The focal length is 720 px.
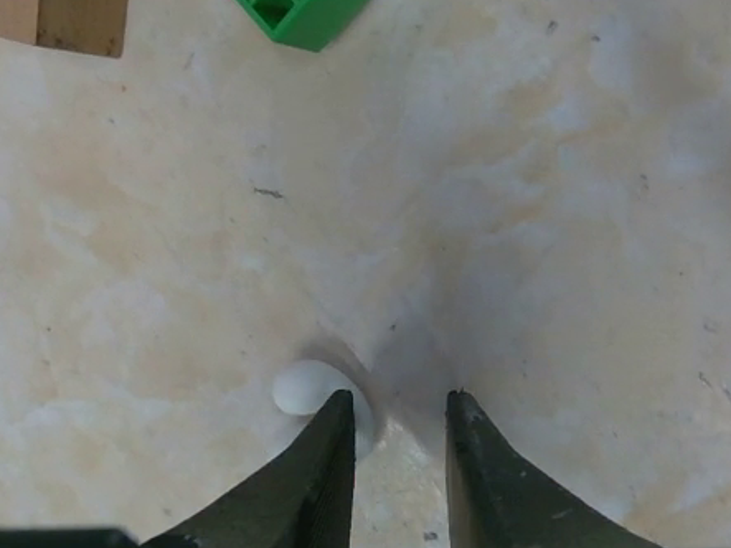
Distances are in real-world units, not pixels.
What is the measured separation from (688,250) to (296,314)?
3.24 inches

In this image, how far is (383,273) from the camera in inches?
5.94

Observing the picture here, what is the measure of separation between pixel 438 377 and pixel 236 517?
0.075m

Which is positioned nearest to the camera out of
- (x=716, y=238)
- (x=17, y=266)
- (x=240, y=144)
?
(x=716, y=238)

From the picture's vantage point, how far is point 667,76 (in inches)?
4.93

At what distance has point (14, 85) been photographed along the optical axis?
176 mm

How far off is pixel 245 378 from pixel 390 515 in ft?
0.152

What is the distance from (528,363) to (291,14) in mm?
79

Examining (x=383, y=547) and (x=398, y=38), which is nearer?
(x=398, y=38)

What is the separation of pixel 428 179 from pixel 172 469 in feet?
0.326

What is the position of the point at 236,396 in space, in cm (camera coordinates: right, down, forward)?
(-3.0, 2.9, 17.0)

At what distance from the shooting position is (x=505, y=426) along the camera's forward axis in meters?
0.147

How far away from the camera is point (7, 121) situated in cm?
17.9

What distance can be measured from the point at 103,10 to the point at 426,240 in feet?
0.274

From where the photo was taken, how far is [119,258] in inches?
6.86

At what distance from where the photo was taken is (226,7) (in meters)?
0.153

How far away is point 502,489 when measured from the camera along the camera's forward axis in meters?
0.091

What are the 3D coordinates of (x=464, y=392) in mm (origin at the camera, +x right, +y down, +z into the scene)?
(21, 25, 146)

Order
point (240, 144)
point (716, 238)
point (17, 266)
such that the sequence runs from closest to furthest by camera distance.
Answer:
point (716, 238), point (240, 144), point (17, 266)

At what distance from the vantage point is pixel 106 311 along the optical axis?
179 millimetres

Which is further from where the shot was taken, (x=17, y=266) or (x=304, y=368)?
(x=17, y=266)

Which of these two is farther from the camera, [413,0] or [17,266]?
[17,266]

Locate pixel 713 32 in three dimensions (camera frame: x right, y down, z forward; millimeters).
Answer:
(60, -41, 121)
